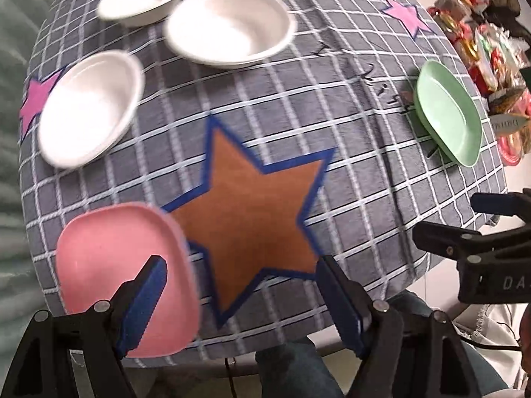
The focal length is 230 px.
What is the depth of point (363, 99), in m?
0.21
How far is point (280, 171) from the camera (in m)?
0.20
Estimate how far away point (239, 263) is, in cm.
19.5
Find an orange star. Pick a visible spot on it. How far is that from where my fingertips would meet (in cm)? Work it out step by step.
Where the fingertips would meet: at (243, 254), depth: about 13.1 cm
Orange star: at (245, 215), depth: about 20.0 cm
Ahead = object depth - fingertip depth = 20.0 - 13.1 = 6.9 cm
Right of the fingertips: about 0.2 cm
Down from the fingertips: about -1.6 cm
Total distance = sqrt(ahead^2 + right^2 + down^2) = sqrt(6.9^2 + 0.2^2 + (-1.6)^2) = 7.1 cm
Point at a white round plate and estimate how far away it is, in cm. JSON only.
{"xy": [90, 108], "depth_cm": 21.2}
